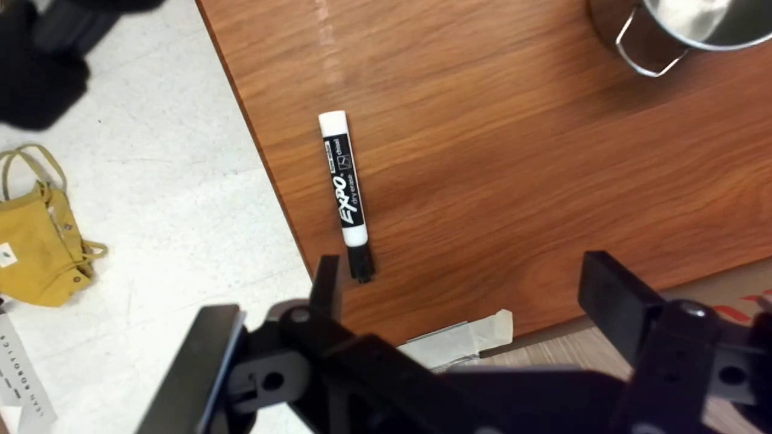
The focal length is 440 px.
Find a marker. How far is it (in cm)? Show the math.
Pixel: (333, 124)
Edge pixels: (331, 111), (366, 281)
Size in pixels = √((366 - 331)² + (281 - 111)²) = 174 px
Actual size ≈ 11.7 cm
Distance from the camera = focal length × actual size / size in pixels = 440 × 11.7 / 174 = 29.6 cm
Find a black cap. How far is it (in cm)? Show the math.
Pixel: (360, 257)
Edge pixels: (357, 246), (365, 282)
Size in pixels = √((365 - 357)² + (282 - 246)²) = 37 px
Actual size ≈ 2.7 cm
Distance from the camera = focal length × actual size / size in pixels = 440 × 2.7 / 37 = 32.1 cm
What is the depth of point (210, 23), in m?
0.297
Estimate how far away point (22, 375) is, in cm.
113.9
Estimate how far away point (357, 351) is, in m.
0.092
